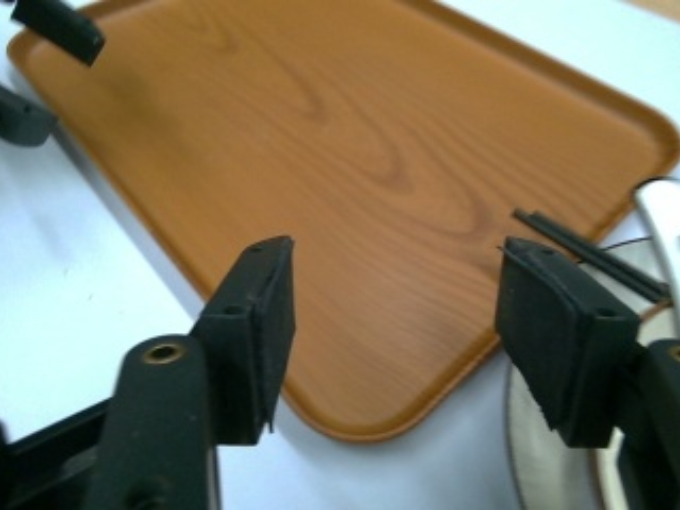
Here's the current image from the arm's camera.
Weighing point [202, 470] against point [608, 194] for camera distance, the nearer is point [202, 470].
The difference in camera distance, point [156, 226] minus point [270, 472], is seven centimetres.
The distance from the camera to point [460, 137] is twenty-seven centimetres.
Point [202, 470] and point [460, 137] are twenty-five centimetres apart.
